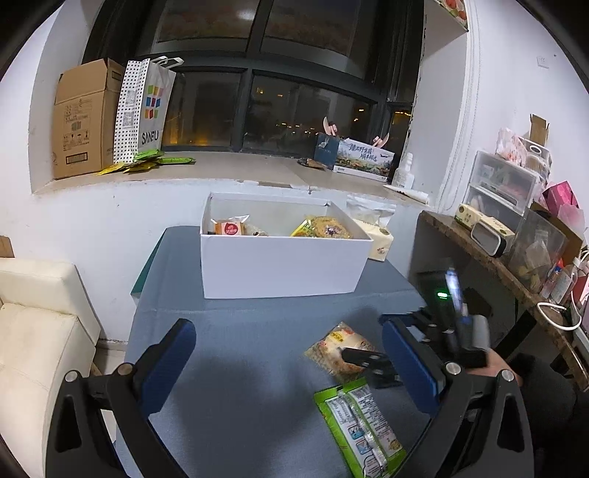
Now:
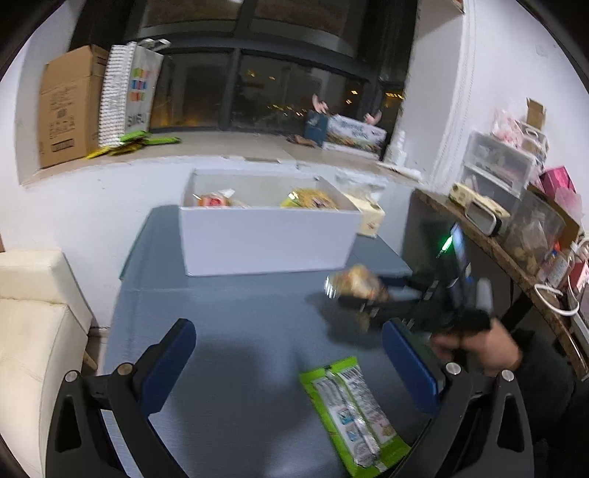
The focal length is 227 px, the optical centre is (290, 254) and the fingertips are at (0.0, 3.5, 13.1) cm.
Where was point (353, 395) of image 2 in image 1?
[362, 413]
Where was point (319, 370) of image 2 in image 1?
[331, 389]
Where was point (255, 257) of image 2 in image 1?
[270, 283]
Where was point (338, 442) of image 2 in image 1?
[349, 455]
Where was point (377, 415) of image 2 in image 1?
[384, 430]
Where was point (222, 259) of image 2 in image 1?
[239, 283]
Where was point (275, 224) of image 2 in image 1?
[290, 252]
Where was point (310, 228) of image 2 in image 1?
[322, 255]
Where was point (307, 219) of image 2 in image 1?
[320, 247]
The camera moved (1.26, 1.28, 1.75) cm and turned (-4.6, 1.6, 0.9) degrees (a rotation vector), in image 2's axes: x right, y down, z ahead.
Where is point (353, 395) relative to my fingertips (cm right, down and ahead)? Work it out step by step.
In image 1: (362, 413)
Lens distortion: too large to triangulate
Depth ≈ 20.7 cm
Right of the camera ≈ 6.8 cm
Down from the camera ≈ 15.5 cm
Offset = (right, down, depth) − fingertips = (6.8, 15.5, 20.7) − (0.0, 3.5, 13.1) = (6.8, 12.0, 7.6) cm
Would the fingertips close on that exact spot? no
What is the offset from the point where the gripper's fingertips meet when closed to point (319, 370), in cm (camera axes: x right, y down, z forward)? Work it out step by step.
In image 1: (331, 389)
Lens distortion: too large to triangulate
Depth ≈ 23.6 cm
Right of the camera ≈ 3.3 cm
Down from the camera ≈ 13.3 cm
Offset = (right, down, depth) − fingertips = (3.3, 13.3, 23.6) − (0.0, 3.5, 13.1) = (3.3, 9.8, 10.5) cm
Would the fingertips close on that exact spot? no
